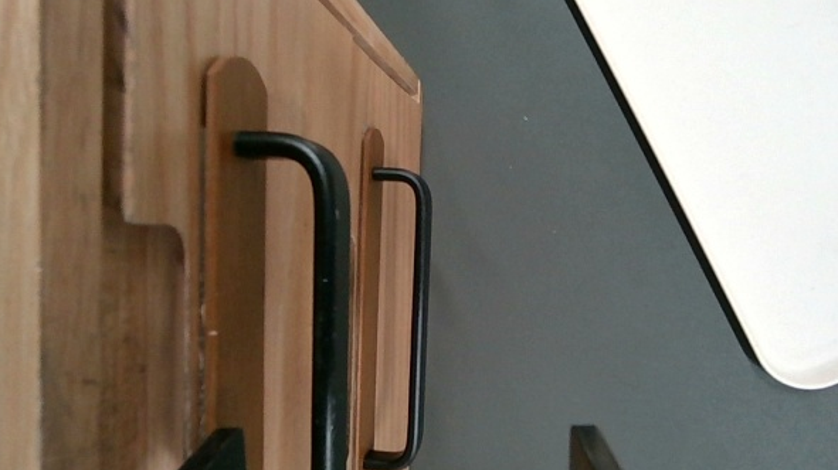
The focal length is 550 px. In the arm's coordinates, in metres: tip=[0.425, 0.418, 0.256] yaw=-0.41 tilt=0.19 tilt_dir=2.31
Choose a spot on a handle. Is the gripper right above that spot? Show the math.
Handle: at (382, 460)
Going straight down, the gripper lands at: (489, 299)
Offset right in the picture ≈ -0.050 m
Offset up in the picture ≈ -0.073 m
Picture right, in the arm's axes = (cos(yaw), sin(yaw)) = (cos(-0.41), sin(-0.41)) = (0.917, -0.399)
Picture up, in the arm's axes = (-sin(yaw), cos(yaw)) = (0.399, 0.917)
Move = offset right × picture right + offset up × picture up = -0.050 × (0.917, -0.399) + (-0.073) × (0.399, 0.917) = (-0.075, -0.047) m
Target = tip + move = (0.425, 0.418) + (-0.075, -0.047) = (0.350, 0.371) m
Distance to move = √((-0.075)² + (-0.047)²) = 0.089 m
Lined up (within 0.02 m)? 0.089 ≥ 0.02, so no
